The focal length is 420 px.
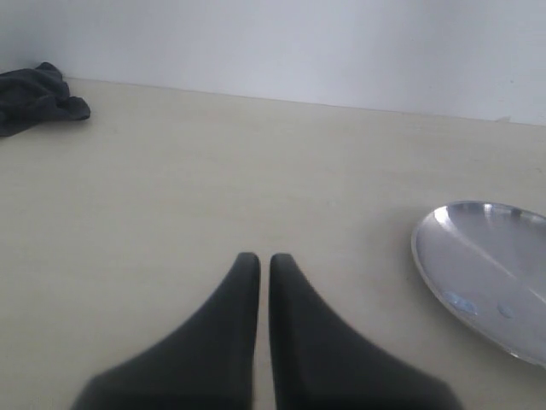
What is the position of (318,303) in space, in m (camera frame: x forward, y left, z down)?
(0.086, -0.010, 0.024)

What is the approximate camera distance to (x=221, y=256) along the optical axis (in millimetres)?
373

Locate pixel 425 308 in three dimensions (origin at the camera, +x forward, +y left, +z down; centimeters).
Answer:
(34.4, -12.5, 10.0)

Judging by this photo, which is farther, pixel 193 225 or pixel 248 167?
pixel 248 167

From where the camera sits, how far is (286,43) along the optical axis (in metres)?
0.60

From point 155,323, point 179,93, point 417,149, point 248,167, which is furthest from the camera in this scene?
point 179,93

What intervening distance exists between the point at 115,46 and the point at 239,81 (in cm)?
18.6

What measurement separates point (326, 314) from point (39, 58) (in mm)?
694

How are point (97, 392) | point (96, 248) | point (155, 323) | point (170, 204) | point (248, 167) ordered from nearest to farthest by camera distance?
1. point (97, 392)
2. point (155, 323)
3. point (96, 248)
4. point (170, 204)
5. point (248, 167)

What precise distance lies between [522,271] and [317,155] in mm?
257

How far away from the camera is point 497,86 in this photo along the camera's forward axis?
630 millimetres

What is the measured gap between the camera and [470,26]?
1.895 ft

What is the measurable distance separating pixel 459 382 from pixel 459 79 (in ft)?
1.54

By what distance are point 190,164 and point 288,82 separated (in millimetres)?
234

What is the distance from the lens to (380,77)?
63.1cm

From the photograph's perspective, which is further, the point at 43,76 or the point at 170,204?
the point at 43,76

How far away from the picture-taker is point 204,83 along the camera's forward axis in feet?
2.13

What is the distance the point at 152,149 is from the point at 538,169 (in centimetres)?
49.9

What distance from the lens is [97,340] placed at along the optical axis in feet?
0.97

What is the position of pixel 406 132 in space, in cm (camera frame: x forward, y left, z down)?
(61.4, -19.8, -7.8)

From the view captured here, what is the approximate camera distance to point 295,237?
40.3 cm

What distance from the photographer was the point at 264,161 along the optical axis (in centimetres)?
51.7
